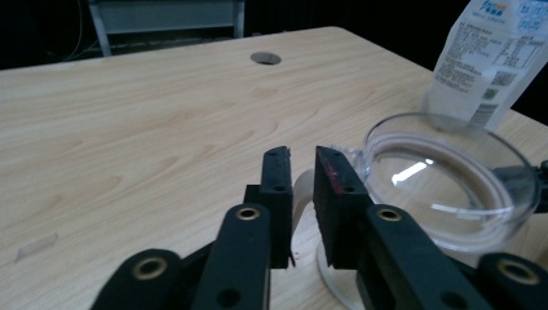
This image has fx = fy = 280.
### please estimate depth for the pouch at <491, 58>
29.0 centimeters

### Please compare the spot at <106, 79> and the pale handle at <304, 190> and say which is nearer to the camera.
The pale handle at <304, 190>

### In this image, which is closer: the spot at <374, 264> or the spot at <283, 106>?
The spot at <374, 264>

### How far does the pouch at <491, 58> sit from the spot at <366, 82>?
16.2 centimeters

### What's the distance to the spot at <359, 78> from the camera position?
43.4 centimeters

### What's the camera depth reading for the spot at <401, 65>?
49.6 centimeters

### Is it the case that the spot at <366, 82> is closer to the camera than the spot at <226, 38>?
Yes

